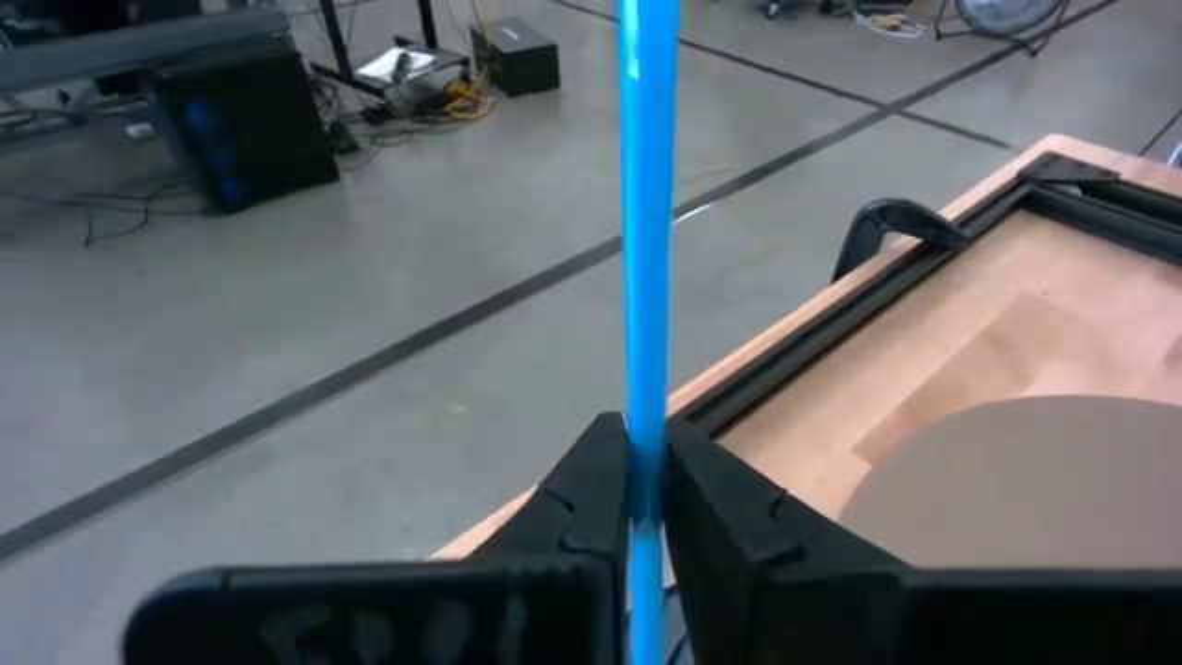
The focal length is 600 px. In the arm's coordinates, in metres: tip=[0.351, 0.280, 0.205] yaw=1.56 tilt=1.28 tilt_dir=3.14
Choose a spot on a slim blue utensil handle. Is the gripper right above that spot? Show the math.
Slim blue utensil handle: pixel (647, 172)
Going straight down, the gripper lands at: (651, 441)
Error right in the image: about -0.003 m
Error up in the image: about -0.002 m
Image right, in the arm's axes = (cos(yaw), sin(yaw)) = (cos(1.56), sin(1.56)) = (0.011, 1.000)
Image up, in the arm's axes = (-sin(yaw), cos(yaw)) = (-1.000, 0.011)
Move = error right * image right + error up * image up = -0.003 * (0.011, 1.000) + (-0.002) * (-1.000, 0.011) = (0.002, -0.003) m
Target = tip + move = (0.351, 0.280) + (0.002, -0.003) = (0.353, 0.277) m
Length of the move = sqrt(0.002^2 + (-0.003)^2) = 0.004 m
Lined up (within 0.02 m)? 0.004 < 0.02, so yes
